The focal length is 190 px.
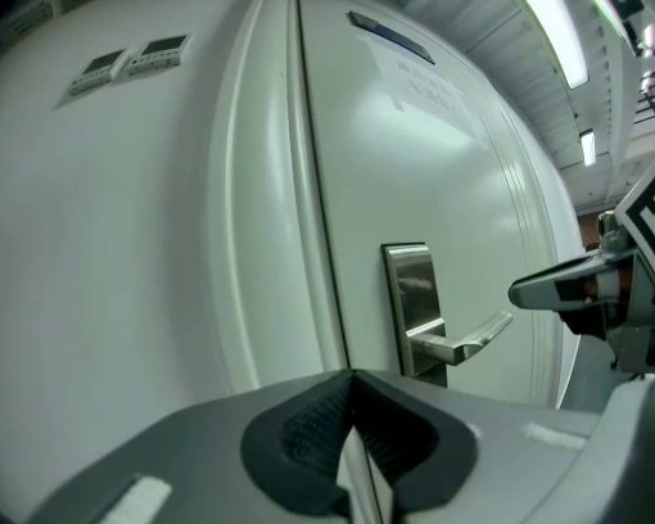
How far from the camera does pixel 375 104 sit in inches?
9.84

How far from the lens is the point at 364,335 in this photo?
18.1 cm

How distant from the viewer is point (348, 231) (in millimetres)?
196

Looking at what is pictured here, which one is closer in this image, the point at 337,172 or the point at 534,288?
the point at 534,288

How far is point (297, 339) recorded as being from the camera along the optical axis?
15.6 centimetres

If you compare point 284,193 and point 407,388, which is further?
point 284,193

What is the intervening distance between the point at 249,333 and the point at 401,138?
313 mm

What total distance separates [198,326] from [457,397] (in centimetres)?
17.6

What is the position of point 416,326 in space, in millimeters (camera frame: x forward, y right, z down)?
(190, 97, 71)

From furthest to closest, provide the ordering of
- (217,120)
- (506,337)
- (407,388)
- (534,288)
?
(506,337) > (217,120) > (534,288) > (407,388)

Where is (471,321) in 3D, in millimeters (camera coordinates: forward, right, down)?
(239, 220, 90)

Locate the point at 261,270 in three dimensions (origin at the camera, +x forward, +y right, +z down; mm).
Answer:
(153, -53, 6)

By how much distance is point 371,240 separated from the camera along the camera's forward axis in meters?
0.203

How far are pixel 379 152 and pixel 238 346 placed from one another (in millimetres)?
263

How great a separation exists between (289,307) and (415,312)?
134 millimetres

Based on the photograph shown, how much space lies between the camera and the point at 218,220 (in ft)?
0.469

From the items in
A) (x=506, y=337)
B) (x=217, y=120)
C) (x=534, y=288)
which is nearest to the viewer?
(x=534, y=288)

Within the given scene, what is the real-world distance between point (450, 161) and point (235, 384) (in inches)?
16.99

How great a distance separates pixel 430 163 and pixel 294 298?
0.285 meters

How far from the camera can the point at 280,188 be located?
0.577 ft

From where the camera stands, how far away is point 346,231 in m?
0.195

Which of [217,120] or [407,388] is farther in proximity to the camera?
[217,120]

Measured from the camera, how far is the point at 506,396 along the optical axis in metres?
0.257
